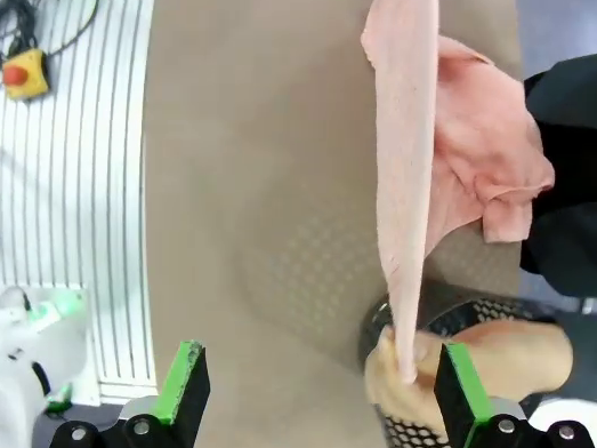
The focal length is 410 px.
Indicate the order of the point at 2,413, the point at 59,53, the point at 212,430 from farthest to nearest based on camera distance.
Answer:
the point at 59,53 → the point at 212,430 → the point at 2,413

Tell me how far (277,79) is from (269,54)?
0.04 m

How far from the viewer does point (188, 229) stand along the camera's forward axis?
562 millimetres

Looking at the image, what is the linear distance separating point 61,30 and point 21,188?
0.31 meters

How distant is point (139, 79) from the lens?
67.4cm

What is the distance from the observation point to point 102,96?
66.9 cm

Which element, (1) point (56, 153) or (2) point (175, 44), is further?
(1) point (56, 153)

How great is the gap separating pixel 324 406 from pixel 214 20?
0.61m

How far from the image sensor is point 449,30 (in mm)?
583

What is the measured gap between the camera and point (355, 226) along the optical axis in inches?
23.26

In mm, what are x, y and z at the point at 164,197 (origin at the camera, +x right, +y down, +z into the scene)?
(-185, -38, 555)

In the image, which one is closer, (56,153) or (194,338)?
(194,338)

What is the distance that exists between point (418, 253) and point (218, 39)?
0.46m

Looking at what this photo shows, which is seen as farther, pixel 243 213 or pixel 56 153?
pixel 56 153

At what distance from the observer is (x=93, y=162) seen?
676 mm

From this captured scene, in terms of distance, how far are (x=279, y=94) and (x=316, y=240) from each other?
213 mm

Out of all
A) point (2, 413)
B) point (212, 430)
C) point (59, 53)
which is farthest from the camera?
point (59, 53)

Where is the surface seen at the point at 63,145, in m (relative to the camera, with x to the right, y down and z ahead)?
(-0.431, -0.145, 0.666)

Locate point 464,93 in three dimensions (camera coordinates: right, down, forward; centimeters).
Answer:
(24.3, -19.5, 55.8)

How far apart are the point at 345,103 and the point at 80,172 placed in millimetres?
477

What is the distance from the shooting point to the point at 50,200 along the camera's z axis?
670 mm

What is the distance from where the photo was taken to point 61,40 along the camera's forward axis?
0.65 metres

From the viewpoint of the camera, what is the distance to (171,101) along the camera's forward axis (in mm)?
544
